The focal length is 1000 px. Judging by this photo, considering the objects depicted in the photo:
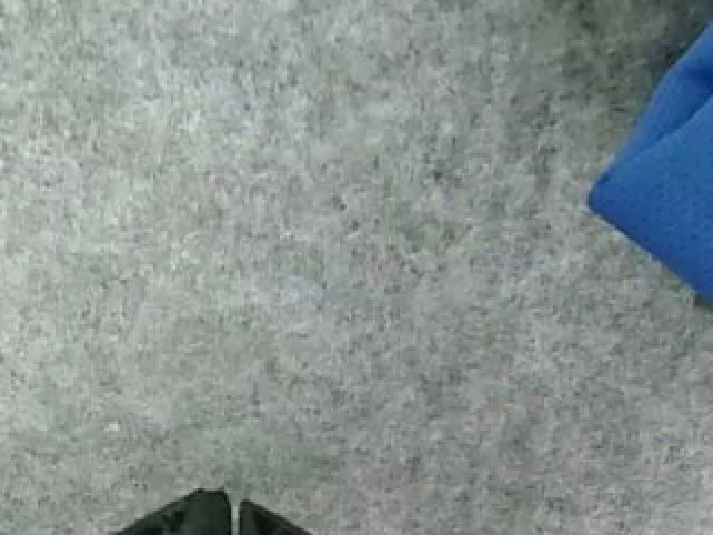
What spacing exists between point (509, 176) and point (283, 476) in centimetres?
8.2

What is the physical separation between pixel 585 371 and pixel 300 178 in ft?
0.239

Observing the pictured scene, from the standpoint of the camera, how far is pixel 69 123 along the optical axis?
0.192m

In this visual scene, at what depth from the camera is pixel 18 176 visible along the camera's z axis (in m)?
0.195

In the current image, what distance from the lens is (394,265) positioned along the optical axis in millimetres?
203

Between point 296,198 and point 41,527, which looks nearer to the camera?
point 296,198

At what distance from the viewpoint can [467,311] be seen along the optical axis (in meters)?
0.208

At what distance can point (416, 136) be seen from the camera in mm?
194

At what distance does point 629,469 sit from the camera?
0.222 meters

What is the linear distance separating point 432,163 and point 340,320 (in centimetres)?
3.7

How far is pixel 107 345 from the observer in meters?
0.209

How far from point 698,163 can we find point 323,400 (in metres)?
0.098

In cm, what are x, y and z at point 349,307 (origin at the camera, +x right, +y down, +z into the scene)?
(-0.1, 0.8, 20.6)

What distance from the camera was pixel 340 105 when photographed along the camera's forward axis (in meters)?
0.191

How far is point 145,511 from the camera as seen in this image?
22.2cm

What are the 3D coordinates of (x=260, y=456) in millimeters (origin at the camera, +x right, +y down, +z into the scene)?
(-21, 42, 218)

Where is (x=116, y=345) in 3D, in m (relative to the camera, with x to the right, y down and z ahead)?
(-0.051, 0.016, 0.209)

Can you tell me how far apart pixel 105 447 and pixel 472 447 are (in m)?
0.081

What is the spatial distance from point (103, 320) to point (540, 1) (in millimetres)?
105

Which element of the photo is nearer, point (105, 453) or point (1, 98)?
point (1, 98)

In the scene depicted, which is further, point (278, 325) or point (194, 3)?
point (278, 325)
